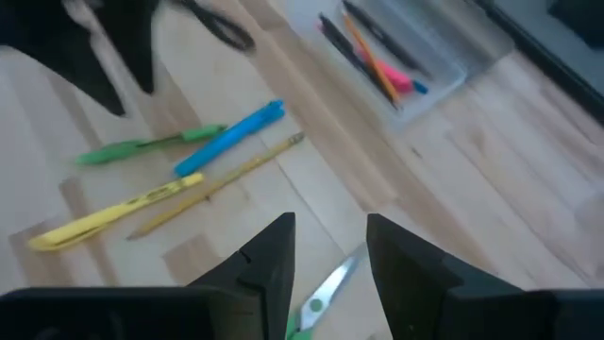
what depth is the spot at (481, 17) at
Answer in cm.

46 cm

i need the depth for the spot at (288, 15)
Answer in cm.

41 cm

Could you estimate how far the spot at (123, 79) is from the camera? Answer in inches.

13 in

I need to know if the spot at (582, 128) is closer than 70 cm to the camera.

yes

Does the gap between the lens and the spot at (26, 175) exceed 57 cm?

no

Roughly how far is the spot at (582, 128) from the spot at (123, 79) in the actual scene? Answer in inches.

24 in

